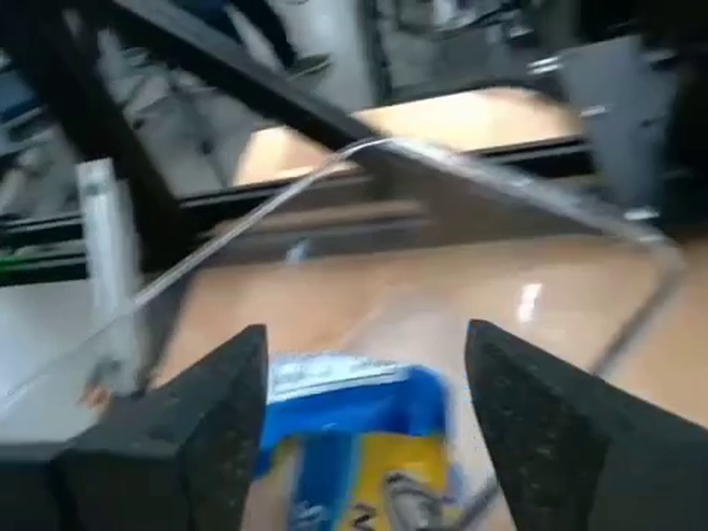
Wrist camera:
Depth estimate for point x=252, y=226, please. In this image, the depth of point x=252, y=226 is roughly 37.1cm.
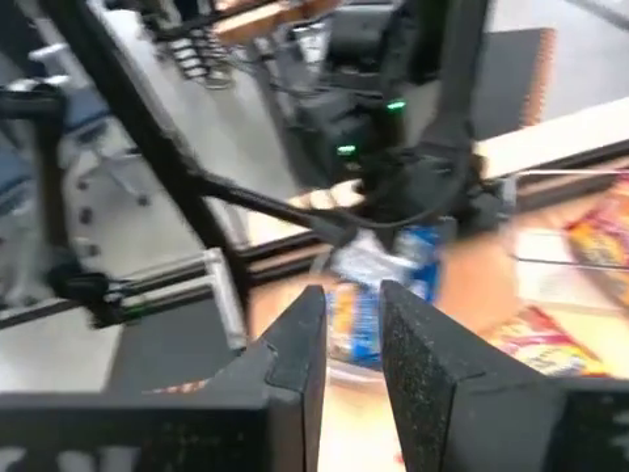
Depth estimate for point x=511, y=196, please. In this image, the depth of point x=511, y=196 is roughly 66.9cm.
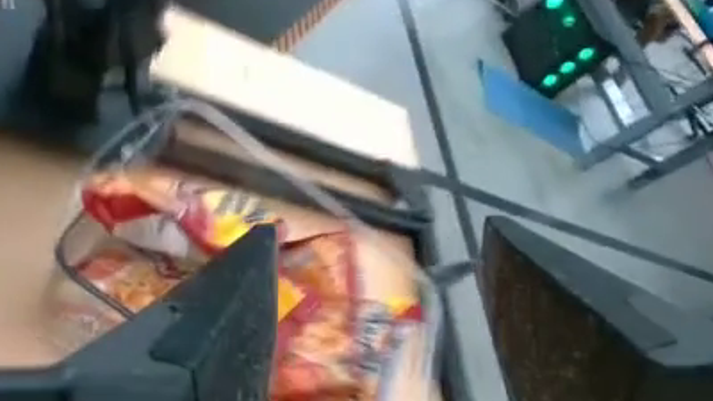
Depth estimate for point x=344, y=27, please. In this image, the depth of point x=344, y=27 is roughly 229.9cm.
